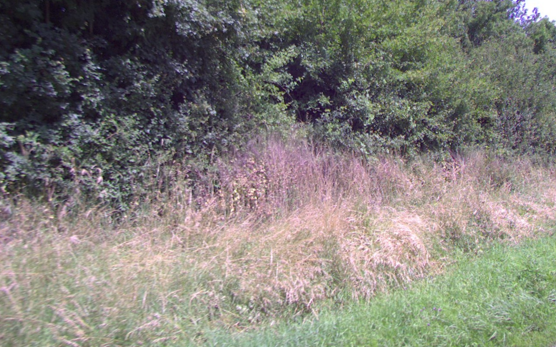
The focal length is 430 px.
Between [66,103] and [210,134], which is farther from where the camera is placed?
[210,134]

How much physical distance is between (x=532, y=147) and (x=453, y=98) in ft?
19.0

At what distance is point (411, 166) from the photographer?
1121 cm

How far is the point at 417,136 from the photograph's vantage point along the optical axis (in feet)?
36.2

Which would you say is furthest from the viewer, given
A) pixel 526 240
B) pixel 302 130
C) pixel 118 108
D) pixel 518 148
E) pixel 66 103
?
pixel 518 148

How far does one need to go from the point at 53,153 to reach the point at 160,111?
1.73 meters

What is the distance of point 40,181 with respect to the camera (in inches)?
223

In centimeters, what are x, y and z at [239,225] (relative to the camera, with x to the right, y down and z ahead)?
(-60, 80, 685)

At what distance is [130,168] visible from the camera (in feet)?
20.7

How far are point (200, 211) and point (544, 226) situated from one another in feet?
25.4

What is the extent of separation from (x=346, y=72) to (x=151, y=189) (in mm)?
5243

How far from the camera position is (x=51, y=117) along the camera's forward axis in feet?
20.4

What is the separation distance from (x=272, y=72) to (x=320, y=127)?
5.77 ft

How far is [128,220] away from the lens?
626 centimetres

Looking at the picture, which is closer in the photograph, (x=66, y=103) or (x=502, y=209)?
(x=66, y=103)

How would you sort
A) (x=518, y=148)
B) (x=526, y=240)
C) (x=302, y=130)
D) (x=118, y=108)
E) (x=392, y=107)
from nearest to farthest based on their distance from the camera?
(x=118, y=108) < (x=526, y=240) < (x=302, y=130) < (x=392, y=107) < (x=518, y=148)

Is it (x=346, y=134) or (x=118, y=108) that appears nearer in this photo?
(x=118, y=108)

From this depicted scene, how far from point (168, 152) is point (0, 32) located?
267 cm

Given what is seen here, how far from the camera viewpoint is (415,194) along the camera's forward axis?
986 cm

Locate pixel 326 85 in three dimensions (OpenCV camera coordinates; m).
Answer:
(1.21, -2.11, 10.52)

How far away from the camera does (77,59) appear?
6818 mm

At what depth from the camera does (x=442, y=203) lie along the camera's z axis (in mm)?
8227

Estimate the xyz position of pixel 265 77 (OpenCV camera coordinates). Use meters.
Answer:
(-0.24, -1.87, 8.56)
